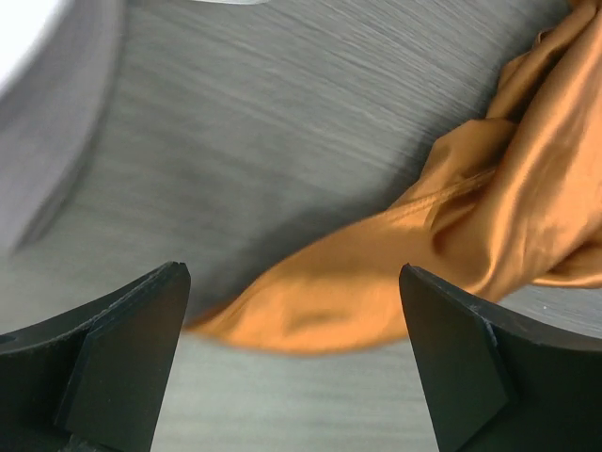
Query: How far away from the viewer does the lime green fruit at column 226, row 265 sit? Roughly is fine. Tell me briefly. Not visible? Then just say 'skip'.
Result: skip
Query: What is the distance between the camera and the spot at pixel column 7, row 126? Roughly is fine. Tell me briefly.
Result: 14 cm or so.
